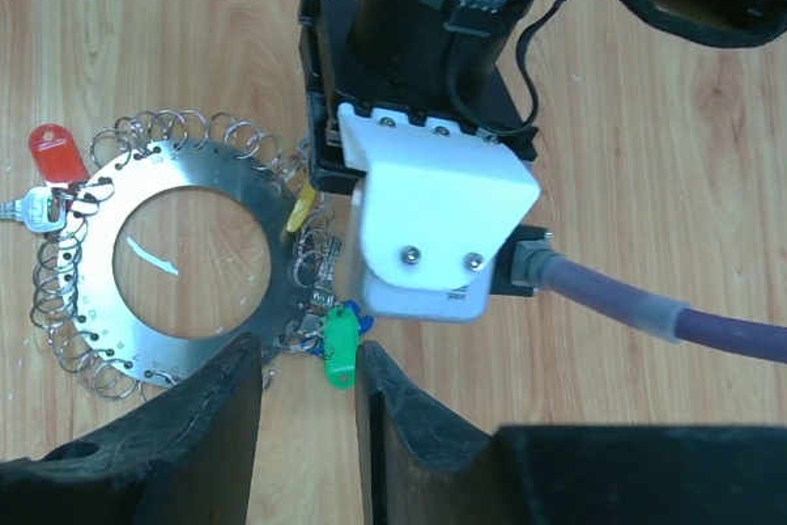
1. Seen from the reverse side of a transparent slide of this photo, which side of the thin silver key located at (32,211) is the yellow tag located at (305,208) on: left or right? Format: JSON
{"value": "left"}
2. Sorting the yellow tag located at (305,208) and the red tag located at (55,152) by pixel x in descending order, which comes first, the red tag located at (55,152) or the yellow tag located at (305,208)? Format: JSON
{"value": "the yellow tag"}
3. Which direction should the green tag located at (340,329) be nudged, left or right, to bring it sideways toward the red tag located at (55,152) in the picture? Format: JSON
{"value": "left"}
